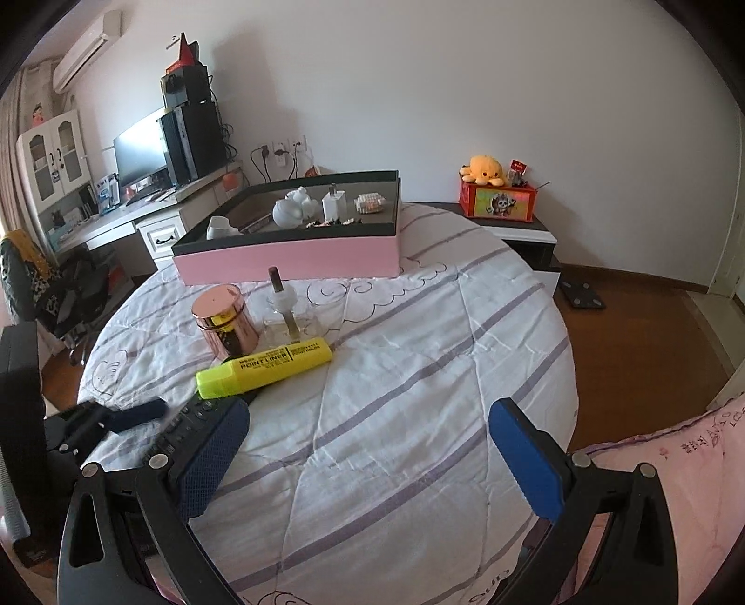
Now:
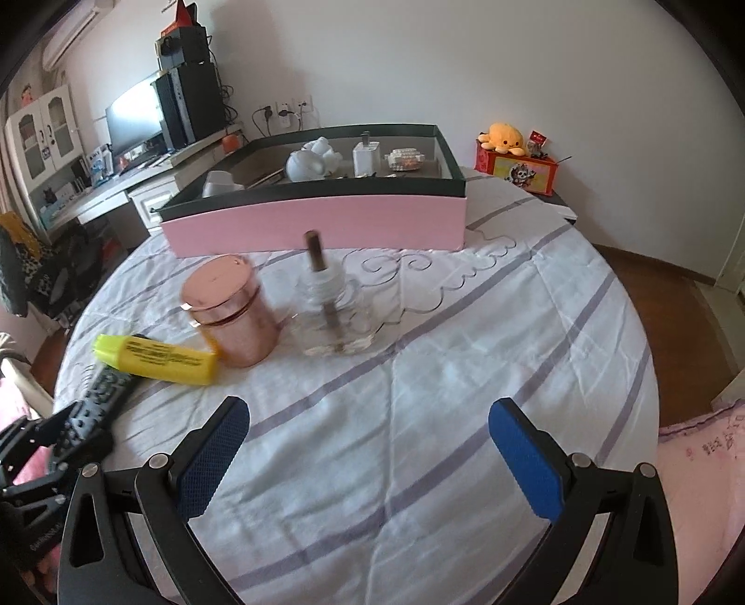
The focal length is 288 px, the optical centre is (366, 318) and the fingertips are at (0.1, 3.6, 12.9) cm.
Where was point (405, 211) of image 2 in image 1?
[352, 249]
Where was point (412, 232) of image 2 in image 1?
[359, 265]
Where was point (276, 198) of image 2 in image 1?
[261, 242]
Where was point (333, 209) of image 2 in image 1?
[301, 249]
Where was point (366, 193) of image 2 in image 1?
[325, 237]
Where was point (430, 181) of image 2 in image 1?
[370, 226]
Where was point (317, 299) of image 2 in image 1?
[279, 310]
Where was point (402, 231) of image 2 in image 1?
[351, 265]
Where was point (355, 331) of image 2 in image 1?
[308, 334]
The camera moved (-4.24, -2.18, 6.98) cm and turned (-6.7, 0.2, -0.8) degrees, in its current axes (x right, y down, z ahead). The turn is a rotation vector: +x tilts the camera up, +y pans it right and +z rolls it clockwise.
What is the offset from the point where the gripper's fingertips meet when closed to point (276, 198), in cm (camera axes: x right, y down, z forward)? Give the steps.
Same point in image 1: (261, 242)
Lens distortion: too large to triangulate
Estimated depth ~ 19.8 cm
Right of the camera ~ -6.8 cm
Down from the camera ~ -9.1 cm
From the fingertips = (right, down, depth) - fingertips = (-6.8, -9.1, 19.8) - (0.1, 3.6, 12.9) = (-6.9, -12.7, 6.9) cm
Is that point where the fingertips would close? no
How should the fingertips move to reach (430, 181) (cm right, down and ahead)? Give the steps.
Same point in image 1: (370, 226)
Lens distortion: too large to triangulate
Estimated depth ~ 17.8 cm
Right of the camera ~ 4.4 cm
Down from the camera ~ -9.4 cm
From the fingertips = (right, down, depth) - fingertips = (4.4, -9.4, 17.8) - (0.1, 3.6, 12.9) = (4.3, -13.0, 4.9) cm
Is that point where the fingertips would close? no
